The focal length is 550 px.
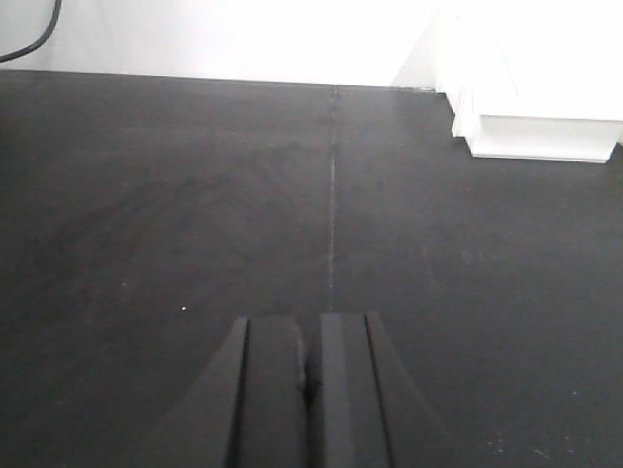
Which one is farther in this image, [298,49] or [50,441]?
[298,49]

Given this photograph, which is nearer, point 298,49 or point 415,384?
point 415,384

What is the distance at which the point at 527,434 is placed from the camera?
282 millimetres

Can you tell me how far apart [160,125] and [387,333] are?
0.371m

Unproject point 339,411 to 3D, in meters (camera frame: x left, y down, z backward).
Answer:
(-0.004, 0.027, -0.086)

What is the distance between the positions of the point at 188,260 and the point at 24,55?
0.480 metres

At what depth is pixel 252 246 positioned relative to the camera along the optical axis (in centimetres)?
40.9

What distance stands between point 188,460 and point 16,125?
59.9 centimetres

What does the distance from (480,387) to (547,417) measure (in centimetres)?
3.5

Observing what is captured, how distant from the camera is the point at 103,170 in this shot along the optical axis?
50.0 centimetres

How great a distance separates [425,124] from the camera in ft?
2.018

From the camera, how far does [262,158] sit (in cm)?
53.3

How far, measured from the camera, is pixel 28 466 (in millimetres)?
257

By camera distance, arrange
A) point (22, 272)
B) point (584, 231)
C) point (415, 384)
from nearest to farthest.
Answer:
point (415, 384), point (22, 272), point (584, 231)

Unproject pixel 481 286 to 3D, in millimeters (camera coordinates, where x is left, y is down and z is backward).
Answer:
(-116, 35, -380)

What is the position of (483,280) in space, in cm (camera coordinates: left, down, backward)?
(-11.9, 3.2, -38.4)

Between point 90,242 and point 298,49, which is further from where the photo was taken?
point 298,49

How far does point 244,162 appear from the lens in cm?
52.4

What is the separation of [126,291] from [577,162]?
0.433m

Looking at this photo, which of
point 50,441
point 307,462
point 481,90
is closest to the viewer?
point 307,462

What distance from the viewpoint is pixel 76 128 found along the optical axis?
0.575 meters

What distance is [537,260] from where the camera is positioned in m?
0.407

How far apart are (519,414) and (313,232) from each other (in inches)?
7.73
